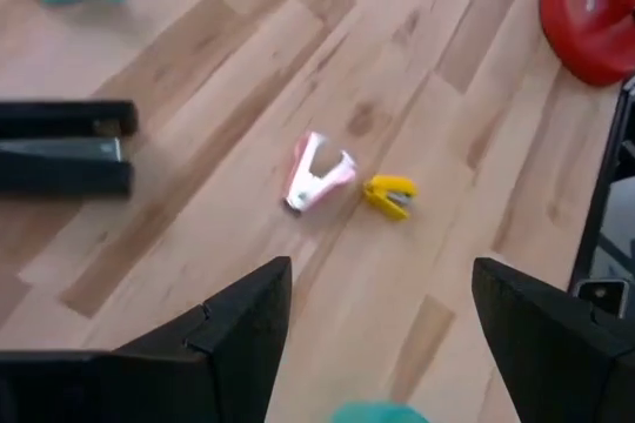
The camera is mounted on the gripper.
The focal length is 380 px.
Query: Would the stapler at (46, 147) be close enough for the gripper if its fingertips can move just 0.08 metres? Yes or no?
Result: no
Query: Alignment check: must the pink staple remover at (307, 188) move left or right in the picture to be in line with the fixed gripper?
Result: right
